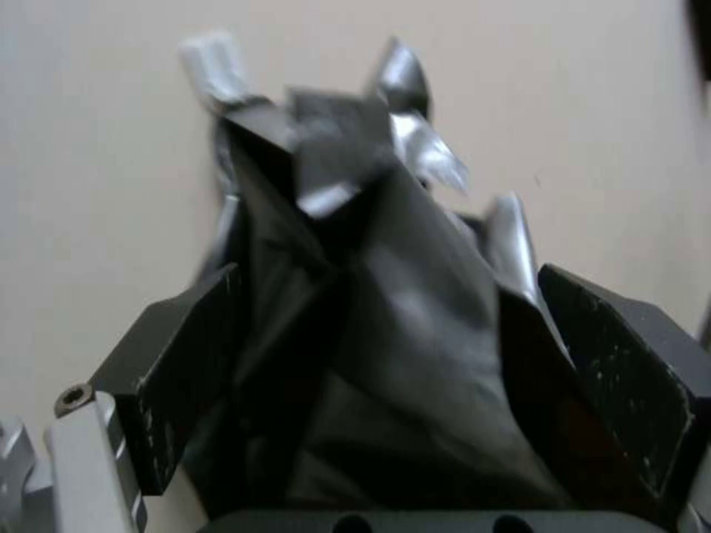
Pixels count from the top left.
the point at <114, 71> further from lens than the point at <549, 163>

no

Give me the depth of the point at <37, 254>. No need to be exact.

24 cm

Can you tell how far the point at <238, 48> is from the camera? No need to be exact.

32 cm

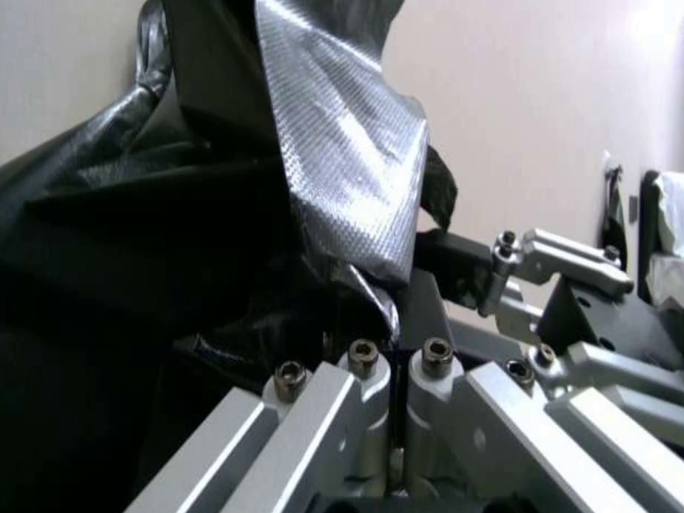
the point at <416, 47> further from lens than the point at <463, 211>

no

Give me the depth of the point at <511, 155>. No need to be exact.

67 cm

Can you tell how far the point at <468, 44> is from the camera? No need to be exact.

54 cm

